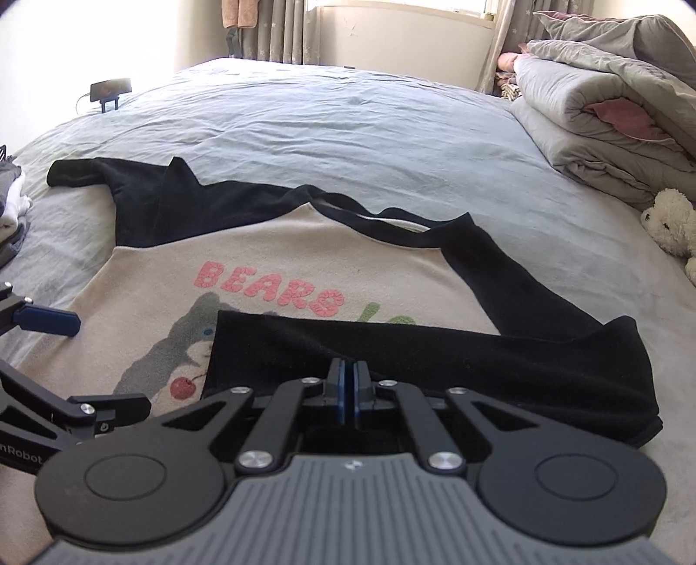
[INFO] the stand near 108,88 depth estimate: 71.2 centimeters
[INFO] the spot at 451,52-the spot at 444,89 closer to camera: The spot at 444,89
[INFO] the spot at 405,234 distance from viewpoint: 28.0 centimeters
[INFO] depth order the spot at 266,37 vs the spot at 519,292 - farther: The spot at 266,37
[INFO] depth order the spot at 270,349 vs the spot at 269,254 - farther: The spot at 269,254
